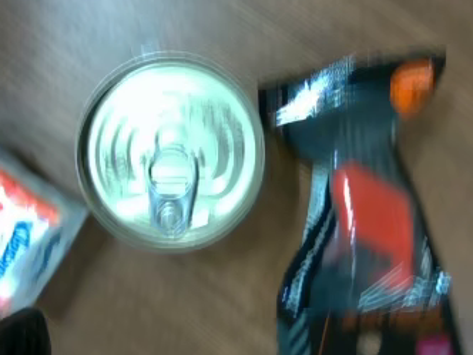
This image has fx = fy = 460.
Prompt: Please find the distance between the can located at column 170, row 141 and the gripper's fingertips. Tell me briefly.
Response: The distance from the fingertips to the can located at column 170, row 141 is 10.4cm.

